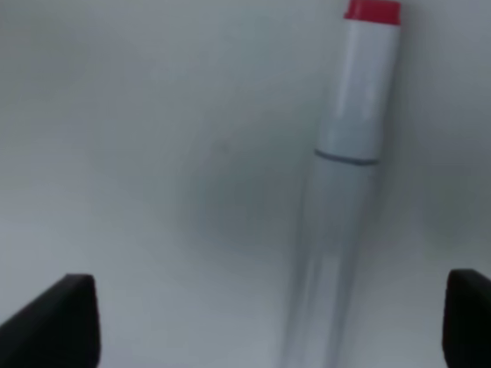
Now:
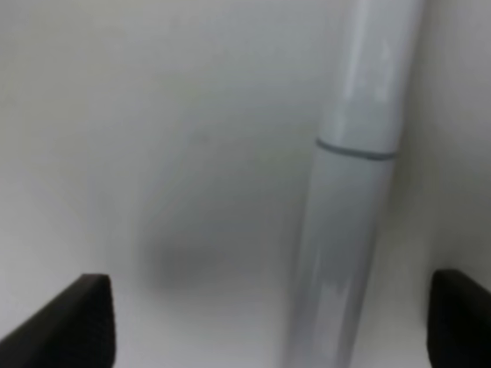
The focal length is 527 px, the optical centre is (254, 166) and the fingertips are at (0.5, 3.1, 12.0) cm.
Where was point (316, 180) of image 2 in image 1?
[312, 182]
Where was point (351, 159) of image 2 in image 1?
[341, 165]
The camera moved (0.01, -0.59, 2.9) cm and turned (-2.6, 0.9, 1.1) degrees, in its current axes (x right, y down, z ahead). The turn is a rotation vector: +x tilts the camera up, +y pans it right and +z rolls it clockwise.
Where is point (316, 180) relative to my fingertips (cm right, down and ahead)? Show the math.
Match in image 1: (312, 182)
Lens distortion: small
Without the rotation = (312, 182) rotated by (2.6, -0.9, -1.1) degrees = (304, 157)
Parallax in y = 157 - 180 = -23 px
Pixels from centre = 157 - 166 = -9 px
Depth = (focal length * move down - pixels from centre * move ahead) / parallax = (527 * (-0.59) - (-9) * 2.9) / (-23) = (-310.93 - (-26.1)) / (-23) = -284.83 / (-23) = 12.4 cm
Right of the camera = (x - centre x) * depth / focal length = (316 - 254) * 12.4 / 527 = 1.5 cm
Down from the camera = (y - centre y) * depth / focal length = (180 - 166) * 12.4 / 527 = 0.3 cm
From the fingertips = (right, down, depth) - fingertips = (1.5, 0.3, 12.4) - (0.5, 3.1, 12.0) = (1.0, -2.8, 0.4) cm
Would closing now pinch that exact spot? no
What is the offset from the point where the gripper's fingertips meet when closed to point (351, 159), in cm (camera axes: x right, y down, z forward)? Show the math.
Match in image 1: (341, 165)
Lens distortion: small
Without the rotation = (341, 165) rotated by (2.6, -0.9, -1.1) degrees = (332, 140)
Parallax in x = 332 - 351 = -19 px
Pixels from centre = 332 - 254 = 78 px
Depth = (focal length * move right - pixels from centre * move ahead) / parallax = (527 * 0.01 - 78 * 2.9) / (-19) = (5.27 - 226.2) / (-19) = -220.93 / (-19) = 11.6 cm
Right of the camera = (x - centre x) * depth / focal length = (351 - 254) * 11.6 / 527 = 2.1 cm
Down from the camera = (y - centre y) * depth / focal length = (159 - 166) * 11.6 / 527 = -0.2 cm
From the fingertips = (right, down, depth) - fingertips = (2.1, -0.2, 11.6) - (0.5, 3.1, 12.0) = (1.6, -3.3, -0.4) cm
Would closing now pinch that exact spot? no
